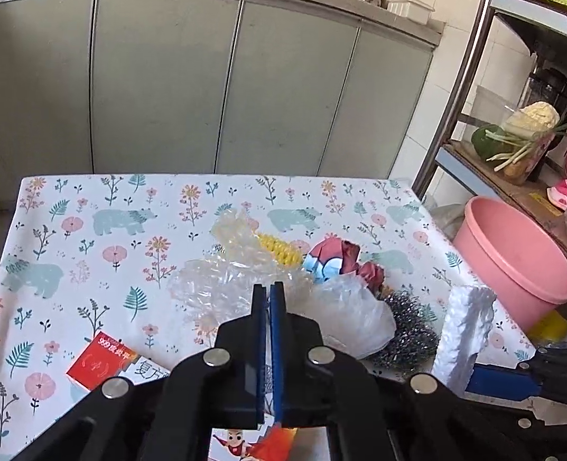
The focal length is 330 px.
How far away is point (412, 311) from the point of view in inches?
9.61

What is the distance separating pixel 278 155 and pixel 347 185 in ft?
2.297

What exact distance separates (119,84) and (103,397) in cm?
89.4

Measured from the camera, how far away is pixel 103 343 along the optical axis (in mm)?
173

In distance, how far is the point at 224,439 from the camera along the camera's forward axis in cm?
14.9

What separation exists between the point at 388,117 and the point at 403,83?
14.9 centimetres

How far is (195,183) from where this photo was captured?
0.357 meters

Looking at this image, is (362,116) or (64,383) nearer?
(64,383)

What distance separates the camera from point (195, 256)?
284 mm

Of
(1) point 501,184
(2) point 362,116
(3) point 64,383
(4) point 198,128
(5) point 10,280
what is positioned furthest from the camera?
(2) point 362,116

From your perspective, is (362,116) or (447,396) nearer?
(447,396)

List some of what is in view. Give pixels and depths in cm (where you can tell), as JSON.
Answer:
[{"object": "pink basin", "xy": [513, 259]}, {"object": "white plastic bag", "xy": [355, 317], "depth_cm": 19.7}, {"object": "flowered tablecloth", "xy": [70, 255], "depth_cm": 24.3}, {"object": "yellow scrap", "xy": [278, 249]}]

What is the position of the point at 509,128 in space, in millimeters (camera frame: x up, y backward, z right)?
(202, -536, 474)

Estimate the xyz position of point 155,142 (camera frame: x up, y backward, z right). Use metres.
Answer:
(0.260, -0.894, -0.380)

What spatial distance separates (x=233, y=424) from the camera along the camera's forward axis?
0.223 feet

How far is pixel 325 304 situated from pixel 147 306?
0.442 feet

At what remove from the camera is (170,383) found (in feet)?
0.225

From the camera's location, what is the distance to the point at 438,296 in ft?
1.049
